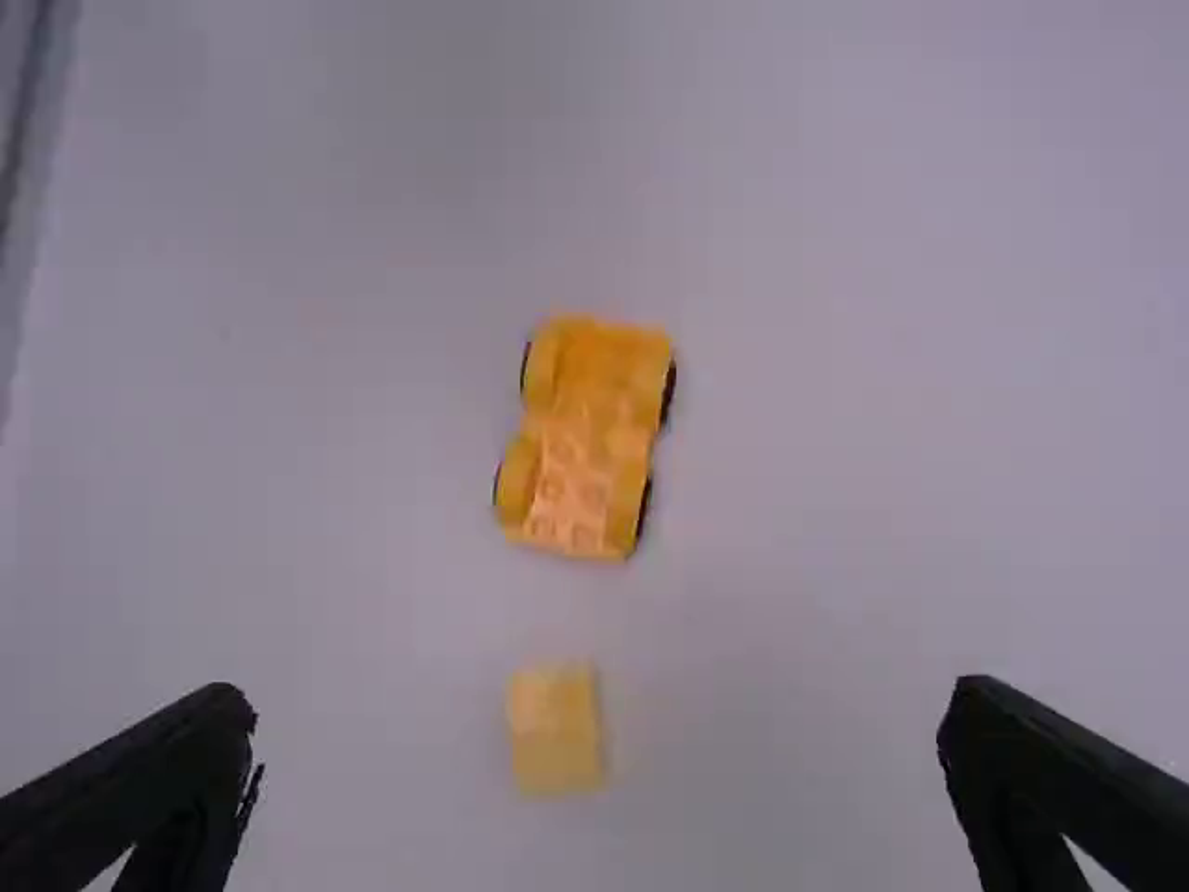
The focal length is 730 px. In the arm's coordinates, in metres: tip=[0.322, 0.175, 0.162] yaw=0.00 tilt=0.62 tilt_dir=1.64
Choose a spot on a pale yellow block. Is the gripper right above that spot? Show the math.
Pale yellow block: at (554, 716)
Spot straight below the gripper: (628, 626)
Offset right in the image ≈ -0.027 m
Offset up in the image ≈ -0.032 m
Image right, in the arm's axes = (cos(yaw), sin(yaw)) = (cos(0.00), sin(0.00)) = (1.000, 0.000)
Image up, in the arm's axes = (-sin(yaw), cos(yaw)) = (0.000, 1.000)
Move = offset right × image right + offset up × image up = -0.027 × (1.000, 0.000) + (-0.032) × (0.000, 1.000) = (-0.027, -0.032) m
Target = tip + move = (0.322, 0.175) + (-0.027, -0.032) = (0.295, 0.143) m
Distance to move = √((-0.027)² + (-0.032)²) = 0.042 m
Lined up (within 0.02 m)? 0.042 ≥ 0.02, so no
